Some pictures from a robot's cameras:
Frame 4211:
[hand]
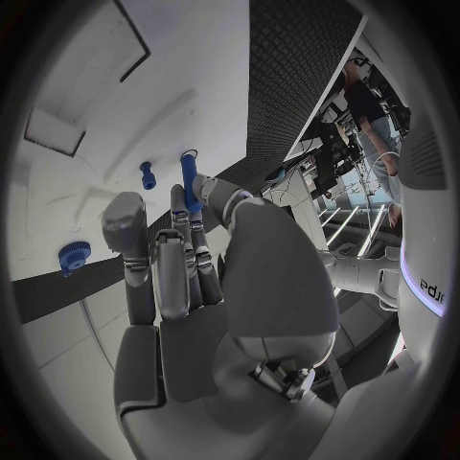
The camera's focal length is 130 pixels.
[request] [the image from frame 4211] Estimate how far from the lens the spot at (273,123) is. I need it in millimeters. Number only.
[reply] 184
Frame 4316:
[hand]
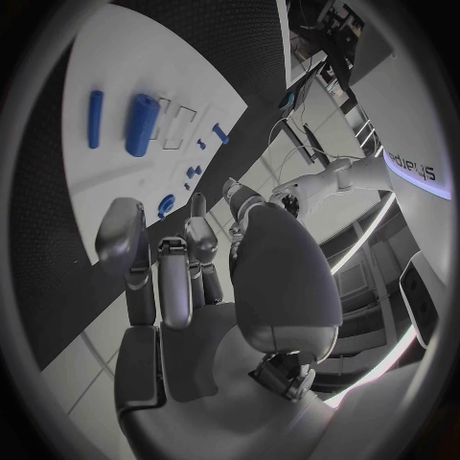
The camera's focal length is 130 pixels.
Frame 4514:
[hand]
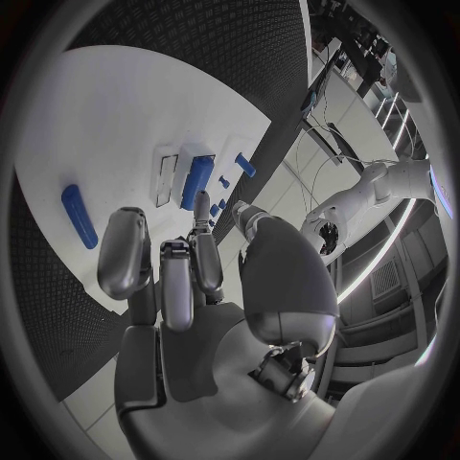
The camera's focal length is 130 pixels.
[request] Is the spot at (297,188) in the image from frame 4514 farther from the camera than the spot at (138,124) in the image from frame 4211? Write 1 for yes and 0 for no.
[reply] 1
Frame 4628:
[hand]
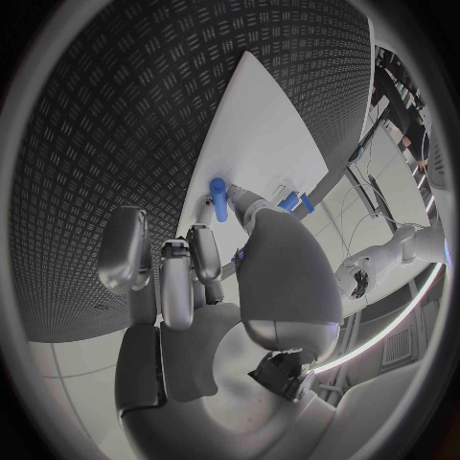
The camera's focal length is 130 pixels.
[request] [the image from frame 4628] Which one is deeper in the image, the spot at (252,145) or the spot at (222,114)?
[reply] spot at (252,145)
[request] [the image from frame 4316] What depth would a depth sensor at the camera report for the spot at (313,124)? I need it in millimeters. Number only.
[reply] 988
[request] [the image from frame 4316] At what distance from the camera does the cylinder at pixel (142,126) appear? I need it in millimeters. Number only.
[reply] 112
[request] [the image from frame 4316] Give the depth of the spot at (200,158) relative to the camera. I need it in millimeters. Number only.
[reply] 343
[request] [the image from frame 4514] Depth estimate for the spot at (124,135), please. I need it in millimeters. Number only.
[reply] 68
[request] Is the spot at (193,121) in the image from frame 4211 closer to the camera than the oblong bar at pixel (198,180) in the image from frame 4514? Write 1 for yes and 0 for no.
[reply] 1
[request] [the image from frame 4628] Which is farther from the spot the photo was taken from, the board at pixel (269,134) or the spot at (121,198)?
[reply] board at pixel (269,134)
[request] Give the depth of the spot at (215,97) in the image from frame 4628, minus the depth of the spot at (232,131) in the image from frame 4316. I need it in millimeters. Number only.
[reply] -326
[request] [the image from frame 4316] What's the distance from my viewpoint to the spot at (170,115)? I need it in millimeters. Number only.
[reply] 149
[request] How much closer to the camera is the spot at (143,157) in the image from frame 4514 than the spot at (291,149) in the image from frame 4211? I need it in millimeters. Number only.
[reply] 274
